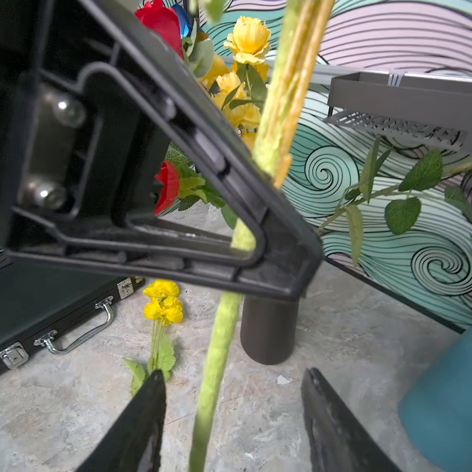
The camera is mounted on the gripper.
Would a rule saying the gripper must be to the right of the black vase, in the camera's view, be satisfied?
no

From the wrist camera's view, which side of the black vase faces toward the gripper: left or right?
left

Pulling a blind down over this picture from the top, which disappears first: the yellow bloom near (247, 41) or the black vase?
the yellow bloom

